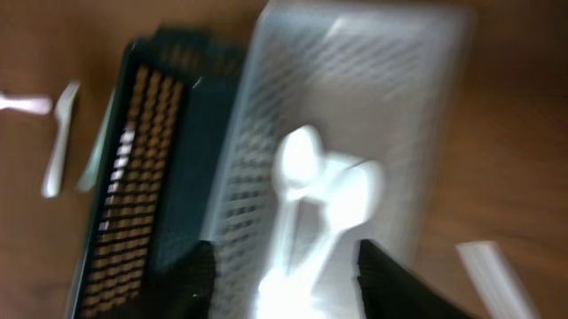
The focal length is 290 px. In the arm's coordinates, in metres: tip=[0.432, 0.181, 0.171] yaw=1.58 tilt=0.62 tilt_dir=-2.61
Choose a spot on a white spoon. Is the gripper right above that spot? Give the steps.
White spoon: at (356, 193)
Spot straight below the gripper: (346, 215)
Error right in the picture ≈ 0.009 m
Error up in the picture ≈ 0.020 m
Picture right, in the arm's axes = (cos(yaw), sin(yaw)) = (cos(1.58), sin(1.58)) = (-0.009, 1.000)
Picture up, in the arm's axes = (-sin(yaw), cos(yaw)) = (-1.000, -0.009)
Move = error right * picture right + error up * picture up = 0.009 * (-0.009, 1.000) + 0.020 * (-1.000, -0.009) = (-0.020, 0.009) m
Target = tip + move = (0.432, 0.181) + (-0.020, 0.009) = (0.412, 0.190) m
Distance to move = sqrt((-0.020)^2 + 0.009^2) = 0.022 m
Lined up (within 0.02 m)? 0.022 >= 0.02, so no
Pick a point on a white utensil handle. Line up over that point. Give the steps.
White utensil handle: at (51, 180)
Spot straight below the gripper: (346, 215)
Error right in the picture ≈ -0.395 m
Error up in the picture ≈ 0.033 m
Picture right, in the arm's axes = (cos(yaw), sin(yaw)) = (cos(1.58), sin(1.58)) = (-0.009, 1.000)
Picture up, in the arm's axes = (-sin(yaw), cos(yaw)) = (-1.000, -0.009)
Move = error right * picture right + error up * picture up = -0.395 * (-0.009, 1.000) + 0.033 * (-1.000, -0.009) = (-0.029, -0.395) m
Target = tip + move = (0.432, 0.181) + (-0.029, -0.395) = (0.403, -0.214) m
Distance to move = sqrt((-0.029)^2 + (-0.395)^2) = 0.396 m
Lined up before moving (within 0.02 m)? 0.396 >= 0.02, so no
